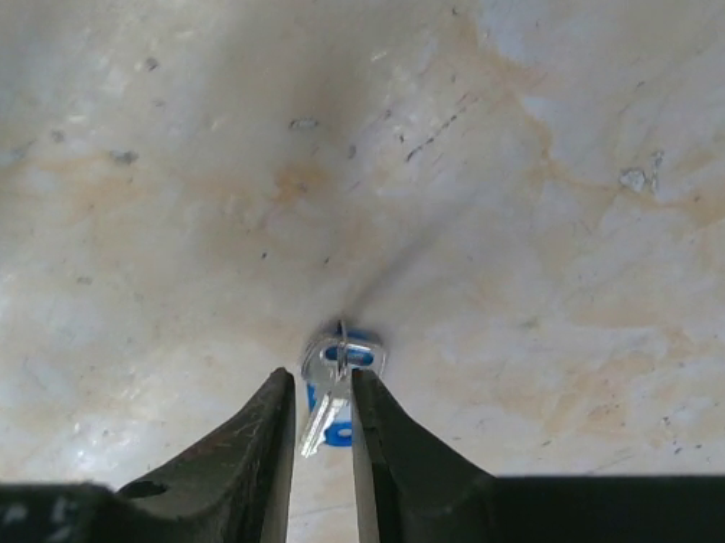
Now determine: the spot at pixel column 561, row 241 or the spot at pixel column 492, row 507, which is farther from the camera?
Answer: The spot at pixel column 561, row 241.
What is the distance between the camera and the spot at pixel column 717, row 215 (meters)?
Answer: 0.158 m.
What distance separates the spot at pixel column 178, row 18 from the camera (meters)?
Answer: 0.117 m.
what is distance of the spot at pixel column 270, row 81 to the camera
Answer in meters.
Answer: 0.126 m.
How far into the scene is the spot at pixel column 389, row 174, counting from the camera (meters)?
Answer: 0.141 m.
How far from the camera would you say the spot at pixel column 407, row 442 is (meters)?
Answer: 0.092 m.
Judging from the image, how far is the spot at pixel column 407, row 442 from the spot at pixel column 717, row 215 (meters)?
Answer: 0.119 m.
Compute the norm of the vector from the spot at pixel column 492, row 507 to the spot at pixel column 389, row 174. Answer in meters.
Answer: 0.109 m.
